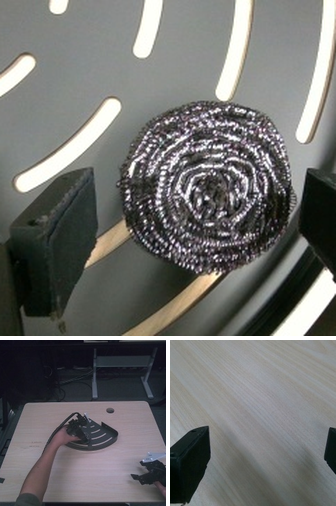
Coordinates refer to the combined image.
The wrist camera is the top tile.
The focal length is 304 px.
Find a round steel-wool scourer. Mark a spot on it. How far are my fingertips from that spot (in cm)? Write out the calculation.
Where the fingertips would meet: at (199, 185), depth ≈ 11.2 cm
Round steel-wool scourer: at (205, 185), depth ≈ 9.2 cm
Ahead = object depth − fingertip depth = 9.2 − 11.2 = -2.0 cm
Right of the fingertips ≈ 0.0 cm
Down from the fingertips ≈ -0.1 cm
Total distance = √(ahead² + right² + down²) = √((-2.0)² + 0.0² + (-0.1)²) = 2.0 cm
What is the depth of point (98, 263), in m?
0.130
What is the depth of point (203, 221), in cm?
9.2
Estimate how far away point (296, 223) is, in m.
0.135
